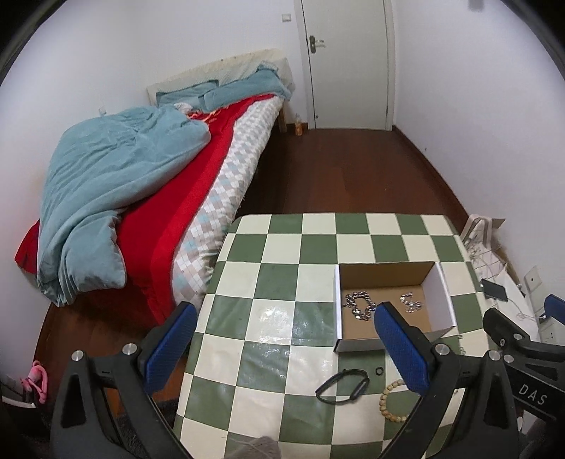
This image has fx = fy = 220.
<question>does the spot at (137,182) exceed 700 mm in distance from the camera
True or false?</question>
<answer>False</answer>
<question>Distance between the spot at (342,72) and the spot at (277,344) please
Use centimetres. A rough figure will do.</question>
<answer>Straight line: 224 cm.</answer>
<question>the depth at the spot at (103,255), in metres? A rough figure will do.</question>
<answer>0.36 m from the camera.</answer>
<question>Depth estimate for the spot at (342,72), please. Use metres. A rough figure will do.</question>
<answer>It's about 1.57 m away.</answer>
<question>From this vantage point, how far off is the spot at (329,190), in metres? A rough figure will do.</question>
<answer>Somewhere near 1.30 m.</answer>
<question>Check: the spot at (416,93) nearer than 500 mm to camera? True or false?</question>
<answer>False</answer>
